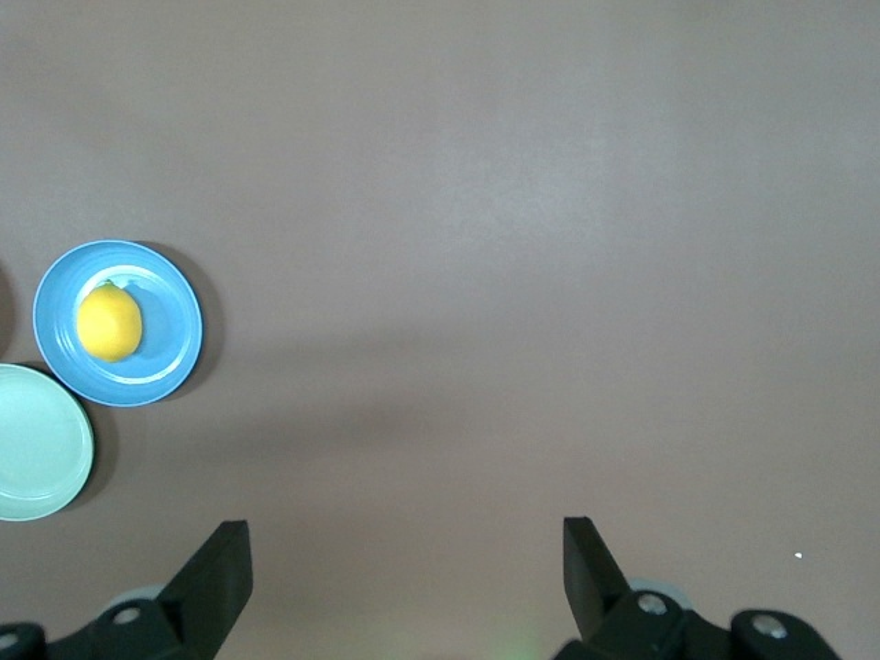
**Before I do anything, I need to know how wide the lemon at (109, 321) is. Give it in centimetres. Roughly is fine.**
Approximately 8 centimetres.

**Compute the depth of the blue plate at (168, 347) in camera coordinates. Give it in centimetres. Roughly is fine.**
The camera is 63 centimetres from the blue plate at (168, 347).

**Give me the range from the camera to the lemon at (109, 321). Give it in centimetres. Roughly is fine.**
Around 58 centimetres.

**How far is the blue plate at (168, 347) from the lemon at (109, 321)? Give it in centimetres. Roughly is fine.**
About 7 centimetres.

